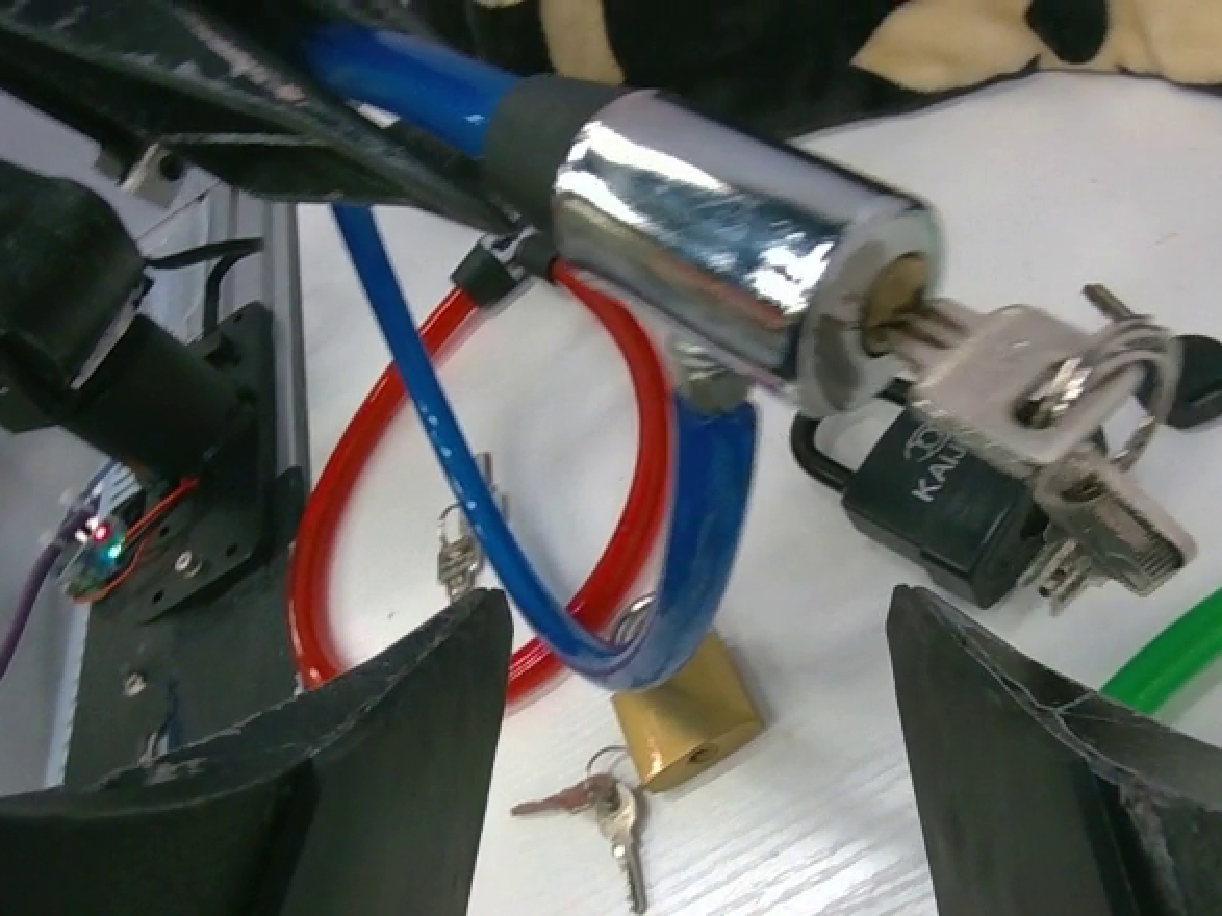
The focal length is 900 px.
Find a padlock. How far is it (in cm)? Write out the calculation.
Position in the image: (685, 719)
Edges: (629, 750), (742, 680)
Span in pixels = √((742 − 629)² + (750 − 680)²) = 133 px
Physical span ≈ 3.7 cm
Distance from the camera = focal length × physical span / span in pixels = 900 × 3.7 / 133 = 25.0 cm
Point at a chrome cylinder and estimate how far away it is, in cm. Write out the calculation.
Position in the image: (771, 248)
Edges: (700, 338), (780, 143)
Span in pixels = √((780 − 700)² + (338 − 143)²) = 211 px
Physical span ≈ 2.1 cm
Distance from the camera = focal length × physical span / span in pixels = 900 × 2.1 / 211 = 9.0 cm
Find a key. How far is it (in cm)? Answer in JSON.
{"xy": [619, 806], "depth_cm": 24.9}
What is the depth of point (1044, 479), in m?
0.089
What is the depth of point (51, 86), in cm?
18.2
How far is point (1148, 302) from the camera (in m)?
0.270
